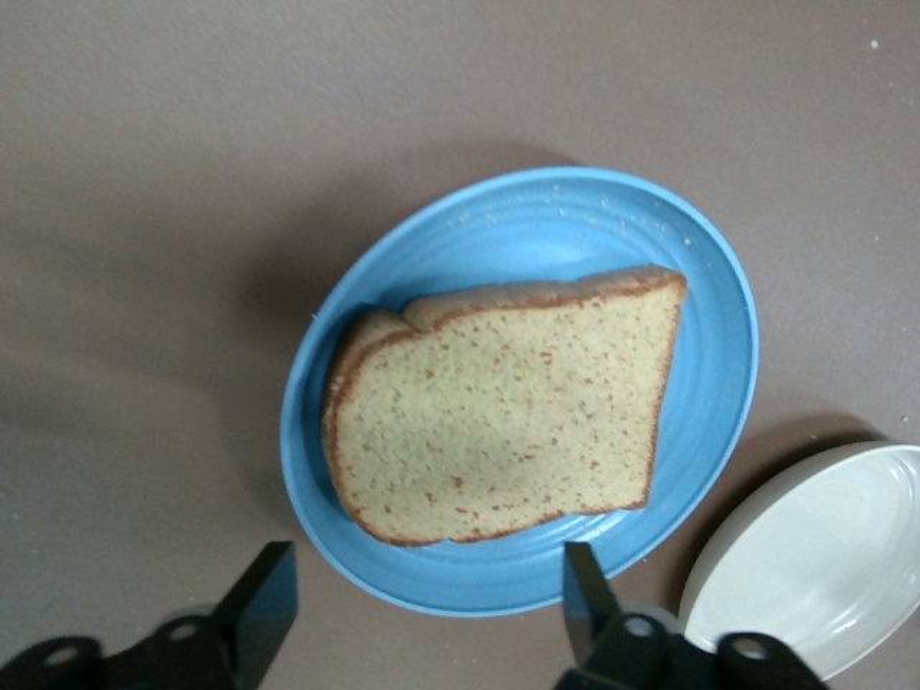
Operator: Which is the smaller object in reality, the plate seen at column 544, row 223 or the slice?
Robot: The slice.
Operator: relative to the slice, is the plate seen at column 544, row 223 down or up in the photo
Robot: Up.
